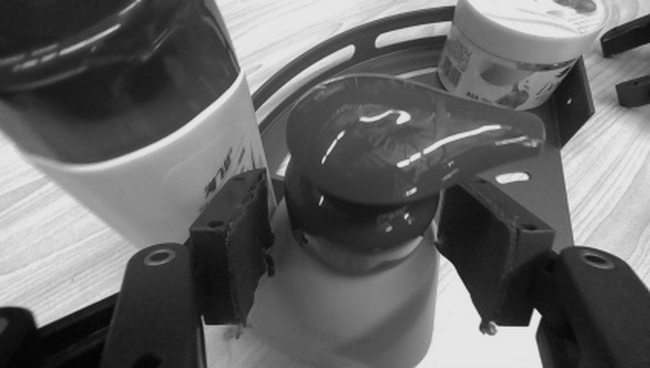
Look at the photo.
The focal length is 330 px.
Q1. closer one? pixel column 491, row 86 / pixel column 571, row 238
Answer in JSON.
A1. {"answer": "pixel column 571, row 238"}

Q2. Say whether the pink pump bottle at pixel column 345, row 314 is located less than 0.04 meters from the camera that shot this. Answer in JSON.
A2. {"answer": false}

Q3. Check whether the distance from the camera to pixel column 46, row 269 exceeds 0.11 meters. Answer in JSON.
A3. {"answer": true}

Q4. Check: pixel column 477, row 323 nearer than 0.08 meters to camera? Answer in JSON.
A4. {"answer": false}

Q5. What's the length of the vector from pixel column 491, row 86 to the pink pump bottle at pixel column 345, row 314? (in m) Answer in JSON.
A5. {"answer_m": 0.211}

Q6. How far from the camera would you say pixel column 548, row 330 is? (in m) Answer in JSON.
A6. {"answer_m": 0.069}

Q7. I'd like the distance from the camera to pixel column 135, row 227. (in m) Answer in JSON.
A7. {"answer_m": 0.078}

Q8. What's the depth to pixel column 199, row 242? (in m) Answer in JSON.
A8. {"answer_m": 0.067}

